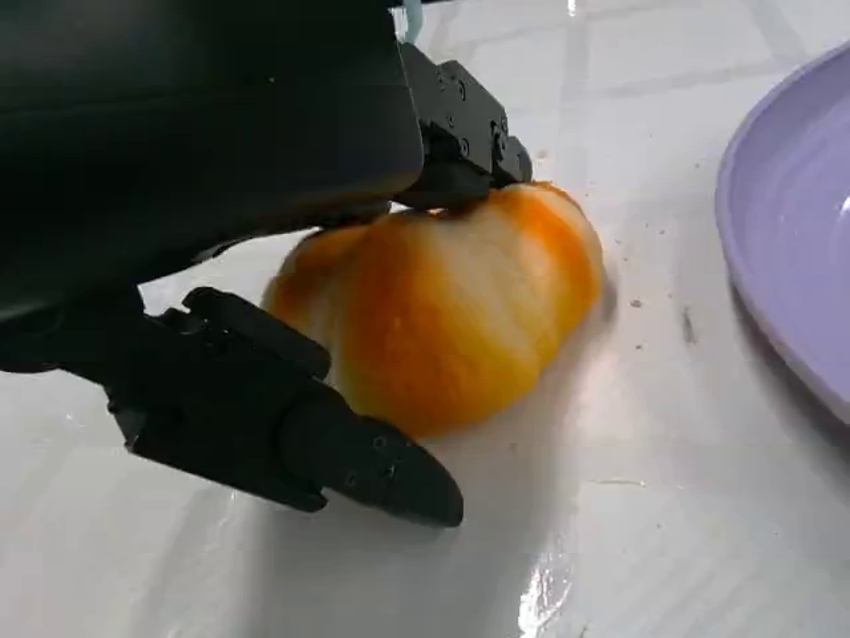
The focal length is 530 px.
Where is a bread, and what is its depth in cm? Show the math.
Position in the image: (452, 313)
Opposite edges: (414, 212), (475, 423)
Size in the image = sqrt((475 - 414)^2 + (423 - 212)^2) = 220 px
Physical size: about 5.8 cm
Depth = focal length * physical size / size in the image = 530 * 5.8 / 220 = 14.0 cm
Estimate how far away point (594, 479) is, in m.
0.132
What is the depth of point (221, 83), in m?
0.064
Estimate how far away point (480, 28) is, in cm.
35.9
